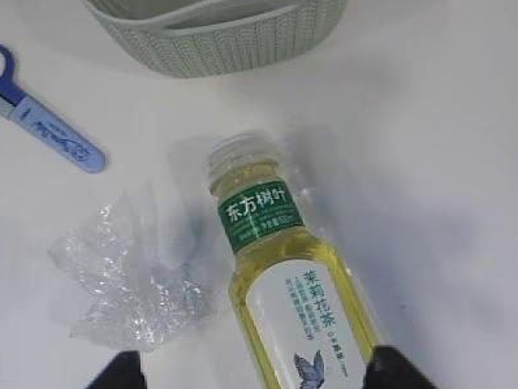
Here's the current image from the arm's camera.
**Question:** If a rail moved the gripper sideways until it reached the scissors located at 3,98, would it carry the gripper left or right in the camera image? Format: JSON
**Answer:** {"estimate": "left"}

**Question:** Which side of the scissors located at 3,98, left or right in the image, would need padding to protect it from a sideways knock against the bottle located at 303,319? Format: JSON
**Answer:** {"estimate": "right"}

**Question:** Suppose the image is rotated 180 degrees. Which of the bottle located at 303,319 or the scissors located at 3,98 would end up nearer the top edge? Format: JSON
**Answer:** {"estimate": "the bottle"}

